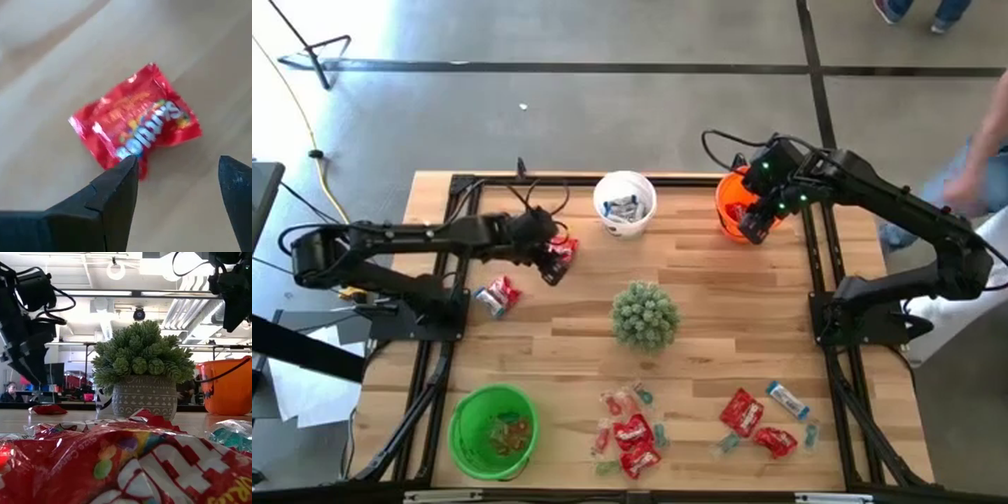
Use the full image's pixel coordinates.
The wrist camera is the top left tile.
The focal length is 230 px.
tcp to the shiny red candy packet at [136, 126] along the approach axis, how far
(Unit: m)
0.052 metres
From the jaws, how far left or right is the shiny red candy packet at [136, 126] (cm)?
Left: 2.7 centimetres
